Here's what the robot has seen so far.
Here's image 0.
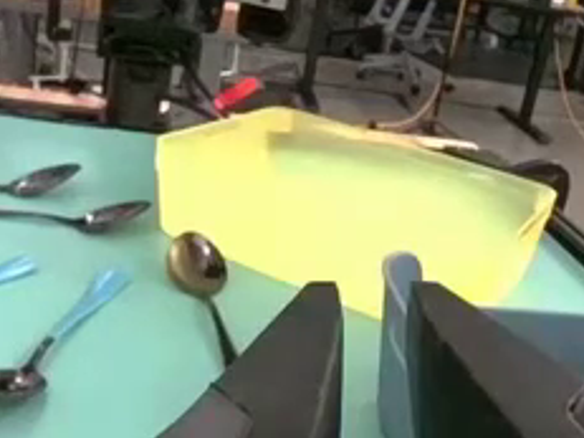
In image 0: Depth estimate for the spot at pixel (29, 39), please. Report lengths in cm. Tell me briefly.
Roughly 180.1 cm from the viewpoint.

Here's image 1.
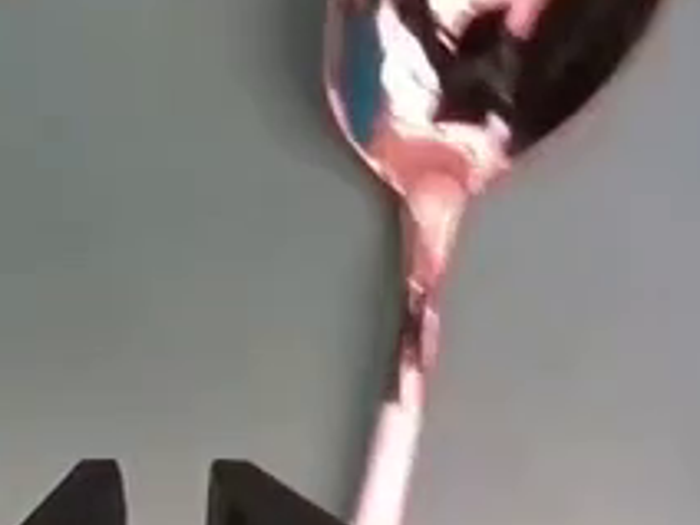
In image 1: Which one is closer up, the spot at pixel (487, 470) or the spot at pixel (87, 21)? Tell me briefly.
The spot at pixel (87, 21) is nearer.

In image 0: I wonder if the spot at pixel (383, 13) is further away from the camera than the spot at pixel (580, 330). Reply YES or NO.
YES

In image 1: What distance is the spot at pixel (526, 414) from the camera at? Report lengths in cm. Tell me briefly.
That's 14.5 cm.

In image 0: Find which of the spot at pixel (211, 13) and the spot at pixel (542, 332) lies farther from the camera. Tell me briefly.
The spot at pixel (211, 13), it's more distant.

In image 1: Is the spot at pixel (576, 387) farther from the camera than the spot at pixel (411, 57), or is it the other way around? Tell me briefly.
The spot at pixel (576, 387).

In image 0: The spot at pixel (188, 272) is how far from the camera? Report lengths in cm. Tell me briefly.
That's 51.7 cm.

